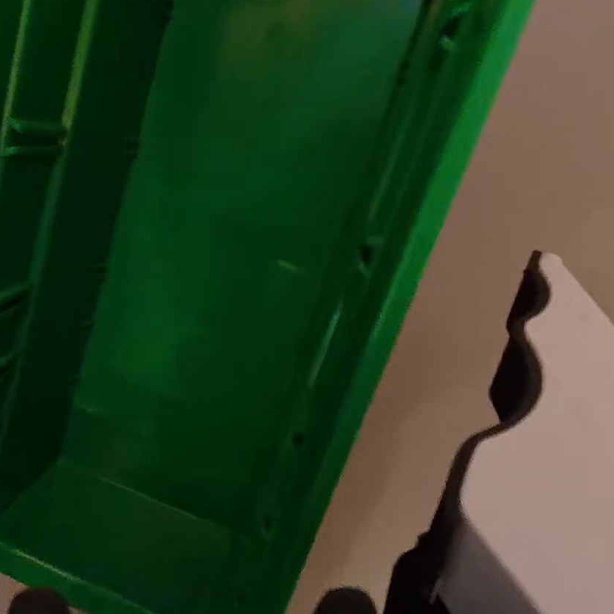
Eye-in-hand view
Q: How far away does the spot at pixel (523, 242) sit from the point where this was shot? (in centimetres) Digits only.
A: 21.1
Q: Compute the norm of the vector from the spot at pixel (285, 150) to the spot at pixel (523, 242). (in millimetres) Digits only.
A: 87
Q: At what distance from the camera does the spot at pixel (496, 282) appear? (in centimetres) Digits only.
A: 21.4
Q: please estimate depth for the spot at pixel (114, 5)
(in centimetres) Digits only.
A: 14.3
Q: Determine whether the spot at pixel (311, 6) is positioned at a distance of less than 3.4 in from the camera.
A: no
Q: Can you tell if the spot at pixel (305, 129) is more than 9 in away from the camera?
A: no
